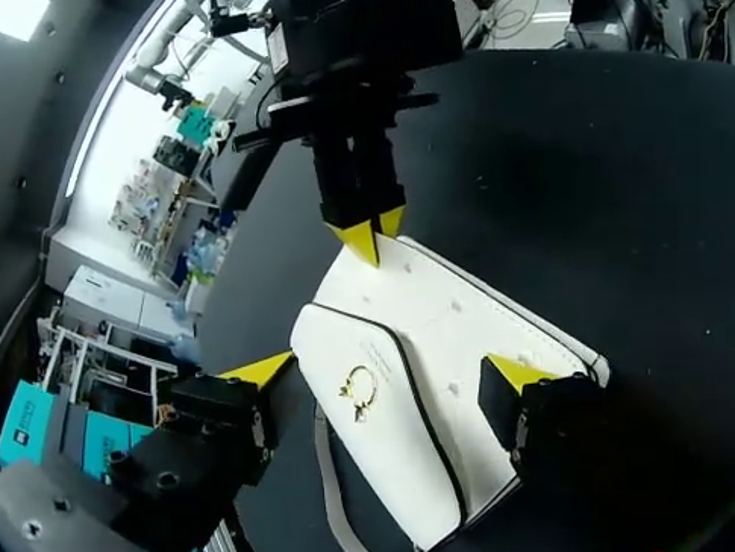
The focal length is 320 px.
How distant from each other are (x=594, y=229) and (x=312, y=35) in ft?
0.59

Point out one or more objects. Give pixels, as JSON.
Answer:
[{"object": "pale strap", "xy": [341, 523]}, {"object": "gold ring clasp", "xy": [356, 388]}]

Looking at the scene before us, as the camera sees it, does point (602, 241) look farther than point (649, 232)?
Yes

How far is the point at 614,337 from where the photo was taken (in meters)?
0.13

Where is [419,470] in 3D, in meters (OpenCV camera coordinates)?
(0.025, 0.102, 0.143)

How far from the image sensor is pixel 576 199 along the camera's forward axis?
6.58 inches

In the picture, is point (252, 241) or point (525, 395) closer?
point (525, 395)

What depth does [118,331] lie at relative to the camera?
9.992ft

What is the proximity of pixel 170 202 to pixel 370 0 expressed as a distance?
517.9 centimetres

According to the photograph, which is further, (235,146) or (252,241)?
(252,241)

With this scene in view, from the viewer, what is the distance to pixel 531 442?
0.06 metres

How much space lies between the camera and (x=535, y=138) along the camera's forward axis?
0.20m

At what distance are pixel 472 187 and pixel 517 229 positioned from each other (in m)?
0.06

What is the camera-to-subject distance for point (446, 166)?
10.39 inches

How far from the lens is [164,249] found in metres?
4.11

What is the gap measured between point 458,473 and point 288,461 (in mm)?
245

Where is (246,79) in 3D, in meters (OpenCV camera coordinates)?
(-1.784, -2.727, 3.707)

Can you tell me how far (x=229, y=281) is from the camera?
2.072 ft
